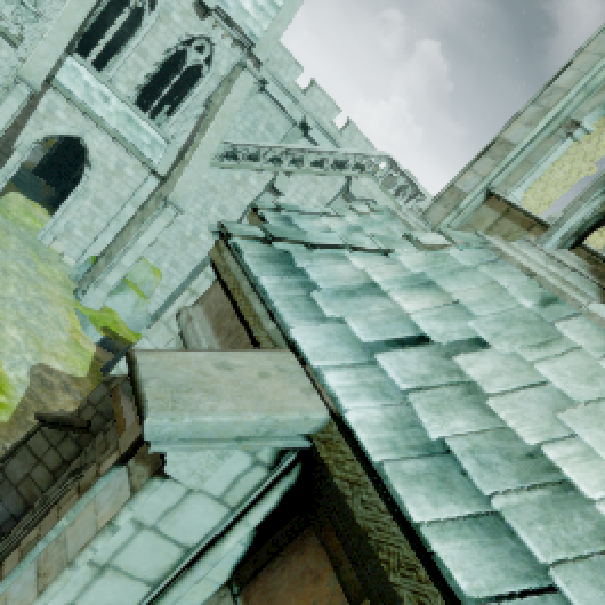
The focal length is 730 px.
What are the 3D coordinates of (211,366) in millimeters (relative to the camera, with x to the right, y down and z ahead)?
(-521, 373, 4064)

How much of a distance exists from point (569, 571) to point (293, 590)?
152 centimetres

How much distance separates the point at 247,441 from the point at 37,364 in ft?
67.4

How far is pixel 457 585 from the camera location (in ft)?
8.91

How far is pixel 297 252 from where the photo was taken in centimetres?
567

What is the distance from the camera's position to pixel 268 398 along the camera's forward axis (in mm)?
3858

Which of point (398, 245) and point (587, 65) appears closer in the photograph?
point (398, 245)

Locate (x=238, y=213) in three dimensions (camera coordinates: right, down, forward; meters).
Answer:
(-3.27, -4.24, 36.82)

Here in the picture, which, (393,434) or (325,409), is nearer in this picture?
(393,434)

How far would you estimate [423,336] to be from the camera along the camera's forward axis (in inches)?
177

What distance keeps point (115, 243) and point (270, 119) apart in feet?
37.2

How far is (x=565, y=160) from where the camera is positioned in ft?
32.0

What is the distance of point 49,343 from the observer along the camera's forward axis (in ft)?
80.5

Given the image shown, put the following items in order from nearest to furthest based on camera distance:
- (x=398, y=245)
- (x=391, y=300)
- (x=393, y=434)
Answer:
(x=393, y=434)
(x=391, y=300)
(x=398, y=245)

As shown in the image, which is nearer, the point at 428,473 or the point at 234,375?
the point at 428,473

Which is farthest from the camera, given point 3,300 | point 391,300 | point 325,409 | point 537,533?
point 3,300

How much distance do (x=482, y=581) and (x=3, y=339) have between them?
863 inches

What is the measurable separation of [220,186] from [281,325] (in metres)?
32.0

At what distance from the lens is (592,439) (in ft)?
11.5

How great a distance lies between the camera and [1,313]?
77.2 feet

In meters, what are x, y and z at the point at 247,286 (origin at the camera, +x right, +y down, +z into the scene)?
(-0.41, -0.09, 5.31)

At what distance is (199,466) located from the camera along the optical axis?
12.4 ft

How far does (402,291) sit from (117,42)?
39986mm
